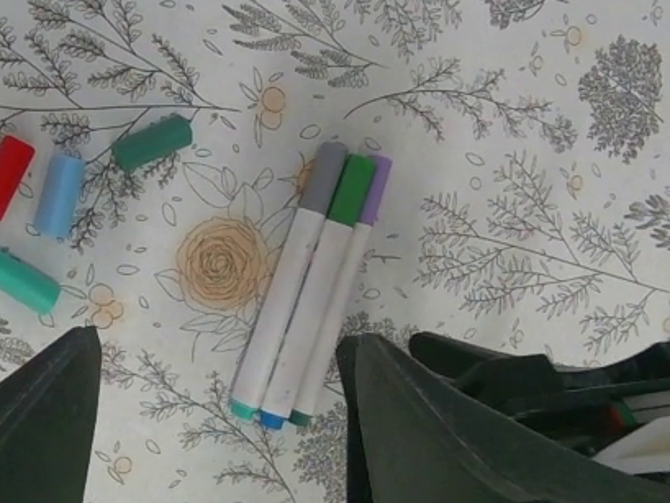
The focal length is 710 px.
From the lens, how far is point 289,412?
0.298 m

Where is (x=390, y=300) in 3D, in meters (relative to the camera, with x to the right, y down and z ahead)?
(0.024, 0.023, 0.332)

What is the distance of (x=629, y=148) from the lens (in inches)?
15.32

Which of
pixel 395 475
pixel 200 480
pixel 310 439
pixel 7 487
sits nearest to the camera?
pixel 7 487

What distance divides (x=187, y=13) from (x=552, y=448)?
233mm

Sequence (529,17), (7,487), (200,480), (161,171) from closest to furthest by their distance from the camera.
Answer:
(7,487) → (161,171) → (200,480) → (529,17)

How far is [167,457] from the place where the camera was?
0.290 meters

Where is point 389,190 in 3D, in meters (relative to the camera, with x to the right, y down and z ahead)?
(0.023, -0.027, 0.325)

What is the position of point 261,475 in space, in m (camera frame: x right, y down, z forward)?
(-0.034, 0.100, 0.311)

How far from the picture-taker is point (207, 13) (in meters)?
0.277

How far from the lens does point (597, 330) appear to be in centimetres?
39.3

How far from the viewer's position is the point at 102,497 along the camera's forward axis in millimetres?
278

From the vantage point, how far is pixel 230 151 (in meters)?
0.288

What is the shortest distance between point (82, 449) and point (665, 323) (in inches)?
14.49

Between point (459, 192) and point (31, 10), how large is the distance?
0.666ft

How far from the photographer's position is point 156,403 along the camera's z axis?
0.934 ft

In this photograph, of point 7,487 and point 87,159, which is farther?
point 87,159

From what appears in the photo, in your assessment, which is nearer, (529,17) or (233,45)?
(233,45)

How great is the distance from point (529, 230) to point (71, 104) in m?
0.227

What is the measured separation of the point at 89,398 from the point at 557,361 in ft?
0.981

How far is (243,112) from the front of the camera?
0.289m

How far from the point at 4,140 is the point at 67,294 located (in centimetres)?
6.3
